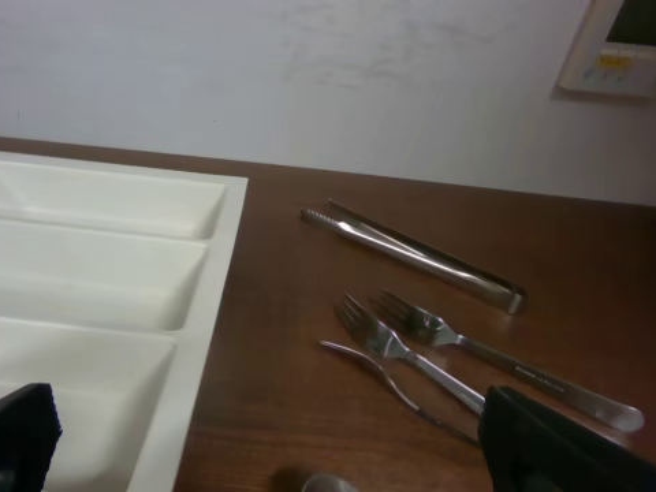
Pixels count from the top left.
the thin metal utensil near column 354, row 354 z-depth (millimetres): 323
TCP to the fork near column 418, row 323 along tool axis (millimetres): 219
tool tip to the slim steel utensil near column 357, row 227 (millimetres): 391
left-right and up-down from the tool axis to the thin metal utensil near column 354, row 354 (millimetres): 65 to the right, then 136 down
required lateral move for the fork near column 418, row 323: right
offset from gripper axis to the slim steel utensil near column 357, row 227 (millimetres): 96 to the right, then 107 down
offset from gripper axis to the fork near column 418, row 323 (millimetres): 120 to the right, then 129 down
